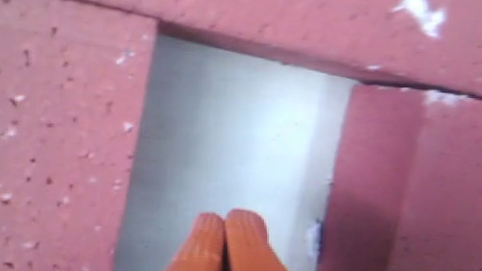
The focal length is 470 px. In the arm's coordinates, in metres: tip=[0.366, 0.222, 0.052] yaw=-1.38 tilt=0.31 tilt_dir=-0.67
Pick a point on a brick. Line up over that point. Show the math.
Brick: pixel (35, 79)
Where the gripper would land: (183, 176)
Gap right in the image: about -0.045 m
Gap up in the image: about 0.040 m
Image right, in the arm's axes = (cos(yaw), sin(yaw)) = (cos(-1.38), sin(-1.38)) = (0.190, -0.982)
Image up, in the arm's axes = (-sin(yaw), cos(yaw)) = (0.982, 0.190)
Move = gap right * image right + gap up * image up = -0.045 * (0.190, -0.982) + 0.040 * (0.982, 0.190) = (0.031, 0.052) m
Goal = tip + move = (0.366, 0.222) + (0.031, 0.052) = (0.397, 0.274) m
Distance to move = sqrt(0.031^2 + 0.052^2) = 0.061 m
Lined up before moving (within 0.02 m)? 0.061 >= 0.02, so no
